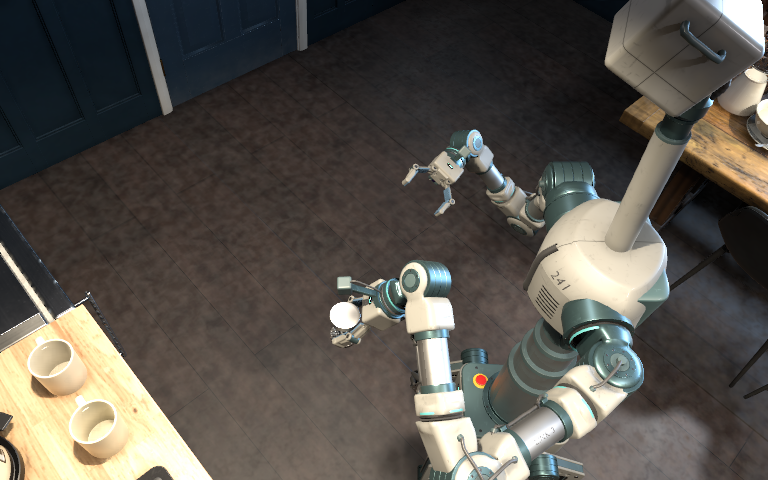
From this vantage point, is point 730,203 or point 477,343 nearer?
point 477,343

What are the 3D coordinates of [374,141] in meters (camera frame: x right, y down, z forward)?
(-0.047, -0.487, 2.953)

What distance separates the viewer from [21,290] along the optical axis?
136.5 cm

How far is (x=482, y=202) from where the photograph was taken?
9.110ft

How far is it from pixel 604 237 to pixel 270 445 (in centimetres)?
139.6

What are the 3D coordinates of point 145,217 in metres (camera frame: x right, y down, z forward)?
(-1.023, -0.097, 2.561)

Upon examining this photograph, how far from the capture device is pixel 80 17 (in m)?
2.359

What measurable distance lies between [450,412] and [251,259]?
1.715 meters

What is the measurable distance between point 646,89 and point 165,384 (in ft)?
6.201

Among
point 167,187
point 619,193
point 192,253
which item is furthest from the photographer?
point 619,193

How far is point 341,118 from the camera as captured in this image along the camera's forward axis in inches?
119.32

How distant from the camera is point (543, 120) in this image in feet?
10.351

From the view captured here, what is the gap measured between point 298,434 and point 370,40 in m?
2.290

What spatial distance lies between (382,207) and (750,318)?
1637mm

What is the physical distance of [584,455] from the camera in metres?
2.112

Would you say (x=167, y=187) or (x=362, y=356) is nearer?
(x=362, y=356)

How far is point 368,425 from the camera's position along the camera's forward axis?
2.110 meters

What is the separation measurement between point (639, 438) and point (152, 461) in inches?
68.78

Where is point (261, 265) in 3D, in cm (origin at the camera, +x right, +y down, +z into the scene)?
(-50.6, 10.5, 246.7)

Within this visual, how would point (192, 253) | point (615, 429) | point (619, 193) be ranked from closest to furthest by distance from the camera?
point (615, 429), point (192, 253), point (619, 193)

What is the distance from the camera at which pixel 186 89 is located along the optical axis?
9.678ft

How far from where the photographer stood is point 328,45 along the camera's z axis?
3.377m

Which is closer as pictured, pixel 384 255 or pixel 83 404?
pixel 83 404
